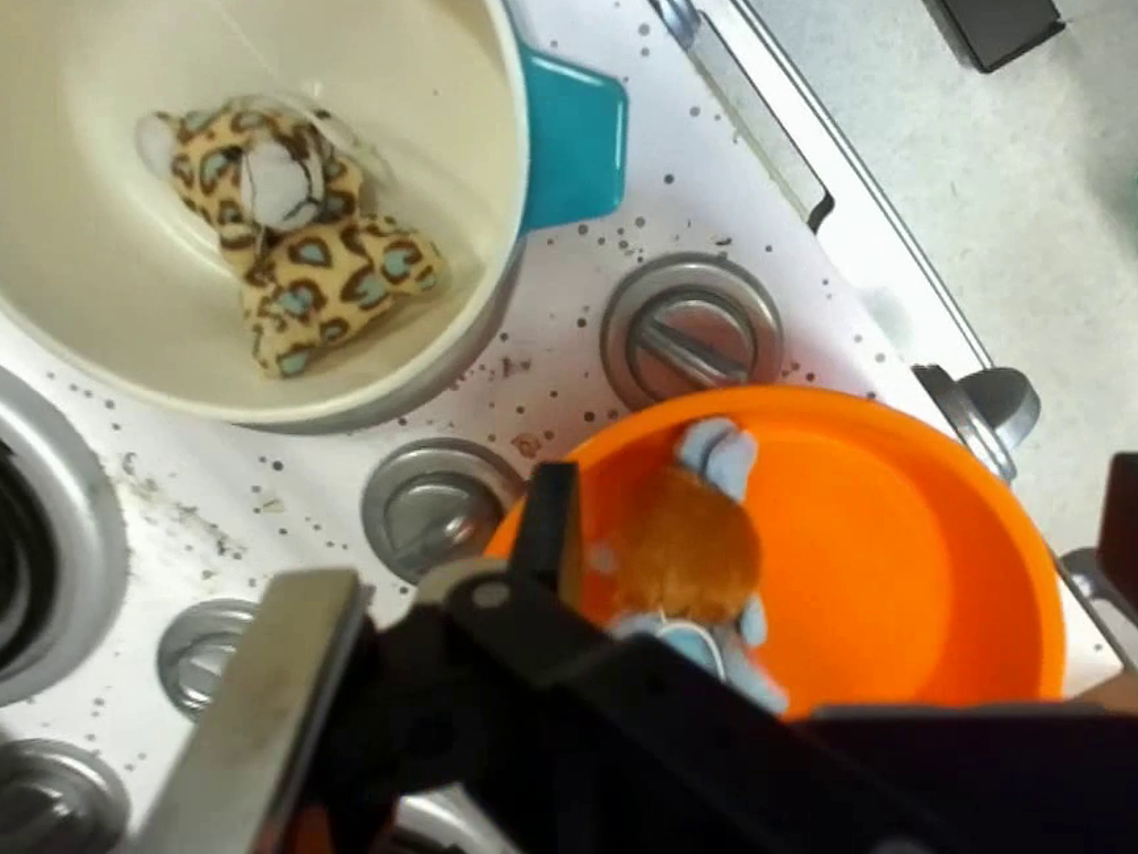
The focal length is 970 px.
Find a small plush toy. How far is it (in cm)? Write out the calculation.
Location: (324, 259)
Edge pixels: (231, 99), (360, 329)
Size in pixels = √((360 − 231)² + (329 − 99)²) = 264 px
Physical size ≈ 6.0 cm
Distance = focal length × physical size ÷ size in pixels = 970 × 6.0 ÷ 264 = 22.0 cm
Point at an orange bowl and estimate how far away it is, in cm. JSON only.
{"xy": [909, 582], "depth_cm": 29.1}
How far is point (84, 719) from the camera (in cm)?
34.4
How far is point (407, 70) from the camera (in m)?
0.241
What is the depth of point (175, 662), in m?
0.328
